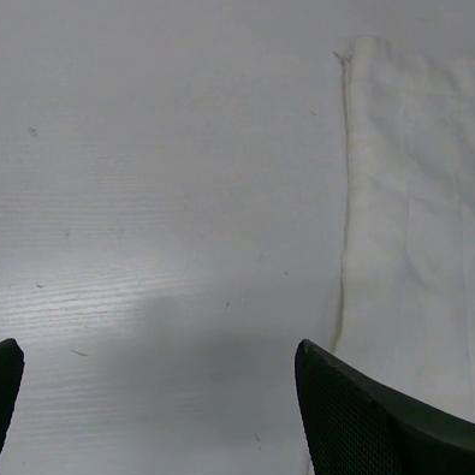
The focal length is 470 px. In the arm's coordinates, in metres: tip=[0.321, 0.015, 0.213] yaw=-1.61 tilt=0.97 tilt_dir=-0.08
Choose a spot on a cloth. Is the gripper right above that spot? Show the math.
Cloth: pixel (451, 313)
Spot straight below the gripper: (153, 338)
Gap right in the image ≈ 0.228 m
Gap up in the image ≈ 0.020 m
Image right, in the arm's axes = (cos(yaw), sin(yaw)) = (cos(-1.61), sin(-1.61)) = (-0.039, -0.999)
Image up, in the arm's axes = (-sin(yaw), cos(yaw)) = (0.999, -0.039)
Move = gap right × image right + gap up × image up = 0.228 × (-0.039, -0.999) + 0.020 × (0.999, -0.039) = (0.011, -0.229) m
New position = tip + move = (0.321, 0.015) + (0.011, -0.229) = (0.332, -0.214) m
Length of the move = √(0.011² + (-0.229)²) = 0.229 m
Lined up (within 0.02 m)? 0.229 ≥ 0.02, so no
